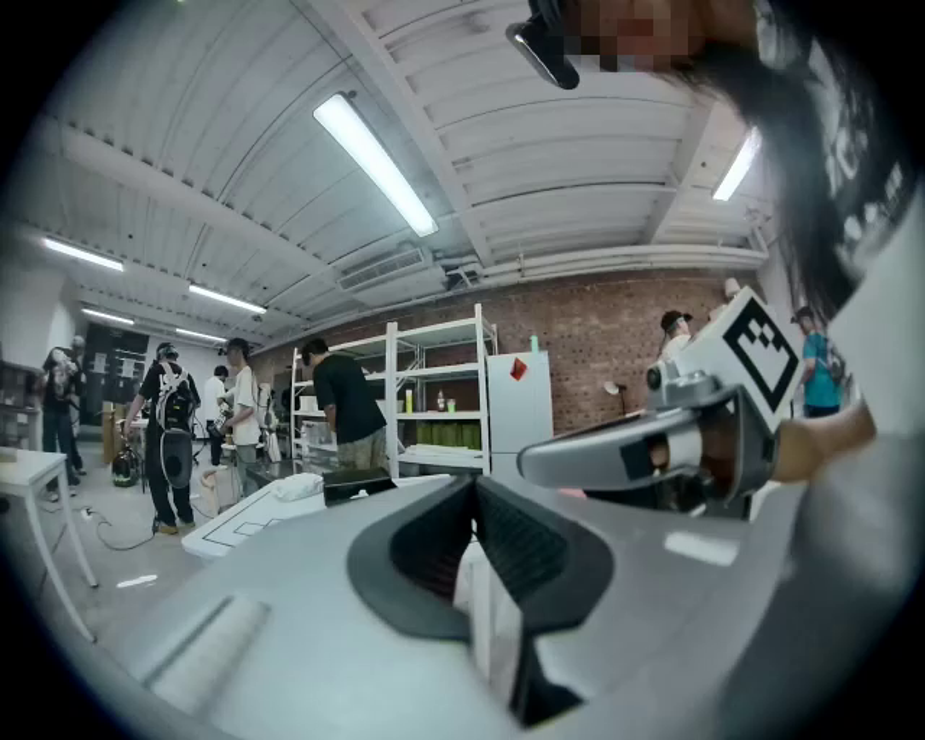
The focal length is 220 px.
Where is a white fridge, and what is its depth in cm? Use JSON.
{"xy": [518, 405], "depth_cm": 178.1}
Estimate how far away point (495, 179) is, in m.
1.514
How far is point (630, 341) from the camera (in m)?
2.051
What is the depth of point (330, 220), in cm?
172.0
